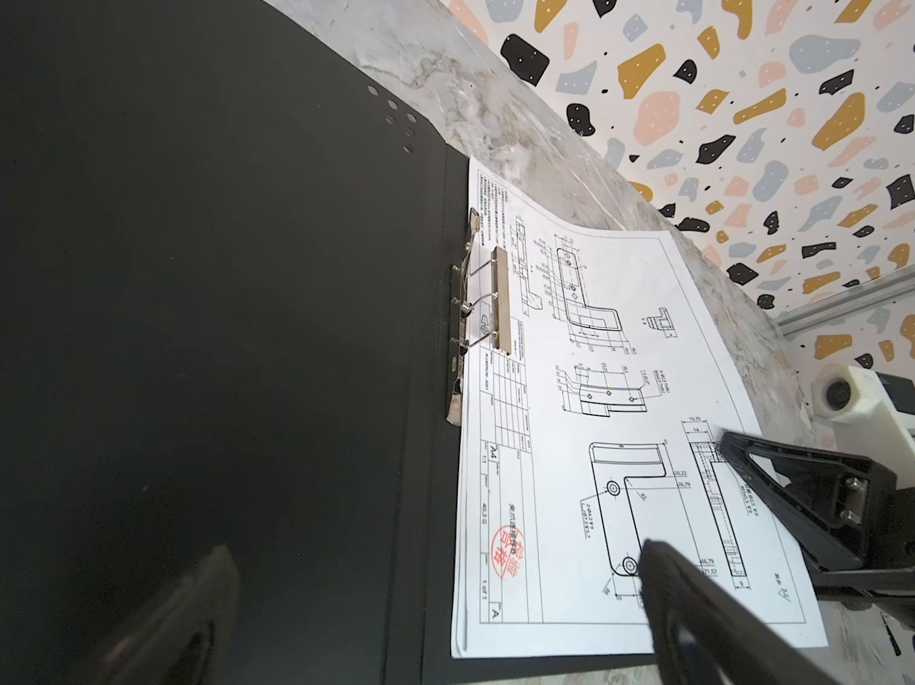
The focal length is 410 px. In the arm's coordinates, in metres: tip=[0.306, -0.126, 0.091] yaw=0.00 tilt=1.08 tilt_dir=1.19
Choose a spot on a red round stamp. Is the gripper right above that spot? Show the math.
Red round stamp: pixel (509, 546)
Going straight down, the gripper lands at: (313, 576)
Offset right in the picture: about 0.102 m
Offset up in the picture: about 0.011 m
Picture right, in the arm's axes = (cos(yaw), sin(yaw)) = (cos(0.00), sin(0.00)) = (1.000, 0.000)
Picture up, in the arm's axes = (-sin(yaw), cos(yaw)) = (0.000, 1.000)
Move = offset right * picture right + offset up * picture up = 0.102 * (1.000, 0.000) + 0.011 * (0.000, 1.000) = (0.102, 0.011) m
Target = tip + move = (0.306, -0.126) + (0.102, 0.011) = (0.408, -0.115) m
Distance to move = sqrt(0.102^2 + 0.011^2) = 0.103 m
Lined up (within 0.02 m)? 0.103 >= 0.02, so no
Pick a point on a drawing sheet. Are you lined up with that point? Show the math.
Drawing sheet: pixel (594, 468)
Going straight down, the gripper lands at: (313, 576)
Offset right in the picture: about 0.178 m
Offset up in the picture: about 0.056 m
Picture right, in the arm's axes = (cos(yaw), sin(yaw)) = (cos(0.00), sin(0.00)) = (1.000, 0.000)
Picture up, in the arm's axes = (-sin(yaw), cos(yaw)) = (0.000, 1.000)
Move = offset right * picture right + offset up * picture up = 0.178 * (1.000, 0.000) + 0.056 * (0.000, 1.000) = (0.178, 0.056) m
Target = tip + move = (0.306, -0.126) + (0.178, 0.056) = (0.484, -0.070) m
Distance to move = sqrt(0.178^2 + 0.056^2) = 0.187 m
Lined up (within 0.02 m)? 0.187 >= 0.02, so no
